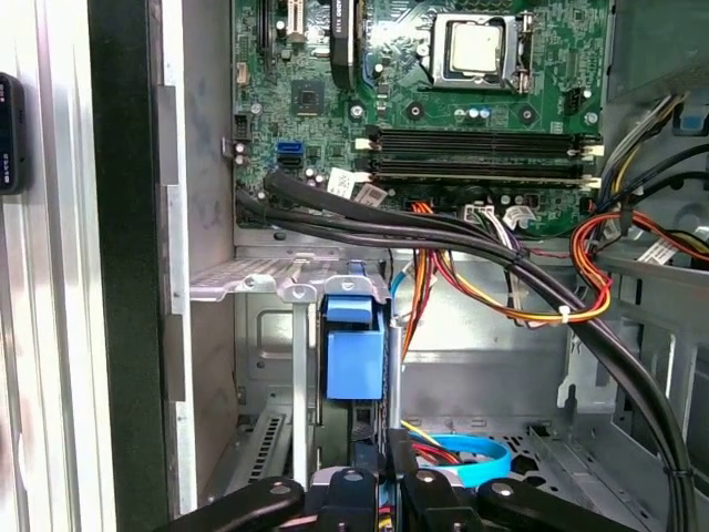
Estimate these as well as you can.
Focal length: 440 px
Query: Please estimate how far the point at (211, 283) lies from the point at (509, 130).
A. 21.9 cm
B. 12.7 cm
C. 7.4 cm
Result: A.
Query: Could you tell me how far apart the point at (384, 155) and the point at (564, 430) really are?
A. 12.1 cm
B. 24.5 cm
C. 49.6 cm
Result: B.
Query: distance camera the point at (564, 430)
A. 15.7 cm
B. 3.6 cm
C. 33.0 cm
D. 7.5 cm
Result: C.
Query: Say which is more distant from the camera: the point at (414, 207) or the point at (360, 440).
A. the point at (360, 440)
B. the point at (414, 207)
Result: B.
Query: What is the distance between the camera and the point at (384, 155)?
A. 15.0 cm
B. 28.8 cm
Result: B.
